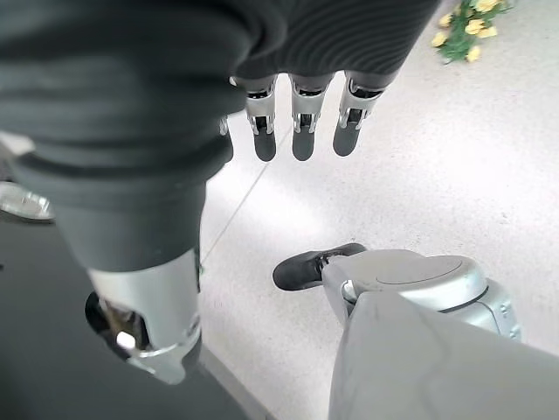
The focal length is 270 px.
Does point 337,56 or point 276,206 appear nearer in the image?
point 337,56

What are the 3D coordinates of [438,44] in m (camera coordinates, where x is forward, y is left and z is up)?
(0.482, -0.301, 0.313)

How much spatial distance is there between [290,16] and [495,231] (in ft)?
1.733

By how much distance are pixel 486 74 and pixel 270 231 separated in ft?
1.509

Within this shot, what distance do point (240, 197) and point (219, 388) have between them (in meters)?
0.383

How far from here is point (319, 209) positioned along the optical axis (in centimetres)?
54.0

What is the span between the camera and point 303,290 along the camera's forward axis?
534 mm

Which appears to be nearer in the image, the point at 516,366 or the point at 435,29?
the point at 516,366

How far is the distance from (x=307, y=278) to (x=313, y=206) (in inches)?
5.55

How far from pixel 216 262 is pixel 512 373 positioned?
533mm

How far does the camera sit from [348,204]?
0.523 meters

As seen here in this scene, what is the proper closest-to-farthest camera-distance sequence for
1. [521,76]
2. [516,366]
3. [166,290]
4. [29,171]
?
[29,171] → [166,290] → [516,366] → [521,76]

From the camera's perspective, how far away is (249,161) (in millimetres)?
596

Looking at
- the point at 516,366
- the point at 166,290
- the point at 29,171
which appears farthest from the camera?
the point at 516,366

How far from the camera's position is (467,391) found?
106 millimetres

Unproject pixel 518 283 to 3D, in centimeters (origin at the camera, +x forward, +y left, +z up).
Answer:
(43.0, -39.2, -9.3)

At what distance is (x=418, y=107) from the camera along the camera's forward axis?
495 millimetres

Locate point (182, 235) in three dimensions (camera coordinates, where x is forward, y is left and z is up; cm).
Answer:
(6.6, 2.0, -0.3)

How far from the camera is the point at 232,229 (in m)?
0.595

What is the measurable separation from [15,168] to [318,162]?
0.532m

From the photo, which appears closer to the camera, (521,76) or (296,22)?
(296,22)

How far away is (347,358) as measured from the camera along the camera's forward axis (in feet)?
0.451

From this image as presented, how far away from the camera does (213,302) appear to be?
1.938 feet
